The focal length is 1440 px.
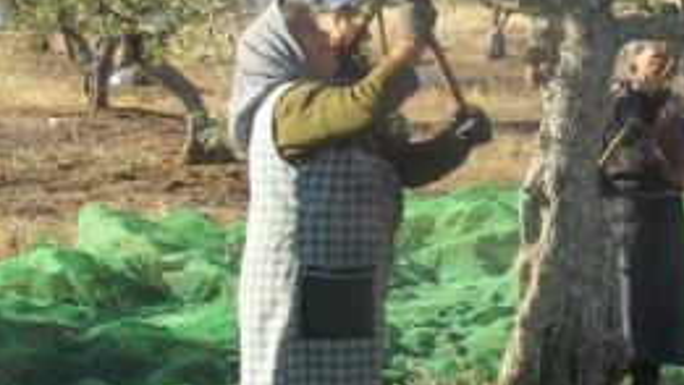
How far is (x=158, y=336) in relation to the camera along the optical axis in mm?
7943

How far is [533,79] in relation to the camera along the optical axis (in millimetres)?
10917

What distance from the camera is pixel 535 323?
6276mm

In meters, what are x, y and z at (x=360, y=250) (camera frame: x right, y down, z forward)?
(0.06, 0.17, 4.23)

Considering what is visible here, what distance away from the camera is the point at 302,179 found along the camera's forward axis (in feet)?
13.7

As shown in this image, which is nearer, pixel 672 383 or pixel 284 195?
pixel 284 195

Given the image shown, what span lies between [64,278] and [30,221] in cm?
513

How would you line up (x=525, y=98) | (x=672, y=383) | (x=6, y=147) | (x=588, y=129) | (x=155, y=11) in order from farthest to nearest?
(x=525, y=98) > (x=6, y=147) > (x=155, y=11) > (x=672, y=383) > (x=588, y=129)

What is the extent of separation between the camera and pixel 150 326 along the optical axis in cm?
827

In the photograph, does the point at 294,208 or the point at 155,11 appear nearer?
the point at 294,208

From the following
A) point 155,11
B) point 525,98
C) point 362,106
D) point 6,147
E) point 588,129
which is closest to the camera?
point 362,106

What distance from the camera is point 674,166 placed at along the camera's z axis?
7.08 metres

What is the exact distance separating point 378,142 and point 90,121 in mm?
20065

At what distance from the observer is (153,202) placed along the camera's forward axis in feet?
52.5

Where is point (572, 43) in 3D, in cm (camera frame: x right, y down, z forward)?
(100, -65, 620)

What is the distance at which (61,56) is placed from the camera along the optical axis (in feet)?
130

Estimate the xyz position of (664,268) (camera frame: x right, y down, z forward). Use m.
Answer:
(1.61, 0.39, 7.12)

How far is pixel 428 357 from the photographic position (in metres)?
7.98

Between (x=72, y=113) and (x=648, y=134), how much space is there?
19127mm

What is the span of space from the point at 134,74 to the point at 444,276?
24.4 meters

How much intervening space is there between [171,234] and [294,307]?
704 centimetres

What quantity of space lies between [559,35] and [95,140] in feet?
52.1

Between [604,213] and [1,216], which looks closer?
[604,213]
